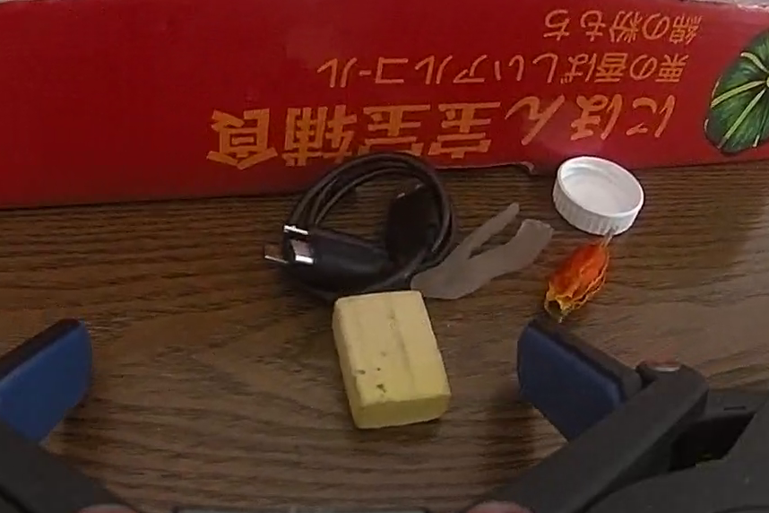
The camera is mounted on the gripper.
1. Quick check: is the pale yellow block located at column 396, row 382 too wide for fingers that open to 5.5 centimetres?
nope
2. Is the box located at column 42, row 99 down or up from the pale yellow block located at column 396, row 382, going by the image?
up
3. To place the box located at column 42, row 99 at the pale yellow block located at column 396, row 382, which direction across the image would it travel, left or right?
right
